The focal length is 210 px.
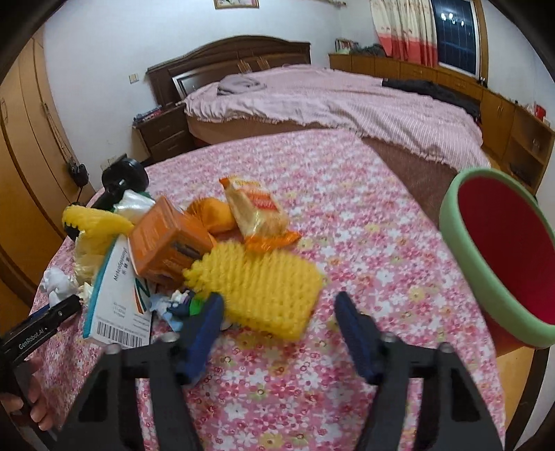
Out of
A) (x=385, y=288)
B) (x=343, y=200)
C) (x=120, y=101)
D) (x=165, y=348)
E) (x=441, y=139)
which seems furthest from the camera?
(x=120, y=101)

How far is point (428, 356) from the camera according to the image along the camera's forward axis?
0.197ft

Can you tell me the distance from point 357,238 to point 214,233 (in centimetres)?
12.3

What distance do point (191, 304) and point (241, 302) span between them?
0.036 metres

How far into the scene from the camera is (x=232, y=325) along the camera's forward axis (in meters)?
0.133

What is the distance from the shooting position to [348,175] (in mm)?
230

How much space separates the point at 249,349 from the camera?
12.1 centimetres

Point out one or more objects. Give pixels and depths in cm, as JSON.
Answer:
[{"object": "bed", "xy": [347, 101], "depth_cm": 68.3}, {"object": "snack wrapper", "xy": [256, 207], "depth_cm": 16.4}, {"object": "orange box", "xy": [166, 239], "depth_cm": 12.3}]

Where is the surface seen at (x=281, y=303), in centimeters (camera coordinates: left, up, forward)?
(-0.2, -3.7, 12.1)

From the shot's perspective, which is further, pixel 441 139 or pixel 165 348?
pixel 441 139

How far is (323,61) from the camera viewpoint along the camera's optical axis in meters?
2.304

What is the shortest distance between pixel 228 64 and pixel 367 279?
93.88 inches

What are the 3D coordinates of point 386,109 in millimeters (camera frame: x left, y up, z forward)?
(-384, 466, 577)

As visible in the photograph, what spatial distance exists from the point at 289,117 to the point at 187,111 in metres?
1.091

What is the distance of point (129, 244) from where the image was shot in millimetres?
135

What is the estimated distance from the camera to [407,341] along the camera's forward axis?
0.347ft

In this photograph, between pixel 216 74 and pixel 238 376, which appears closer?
pixel 238 376

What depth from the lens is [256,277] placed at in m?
0.134
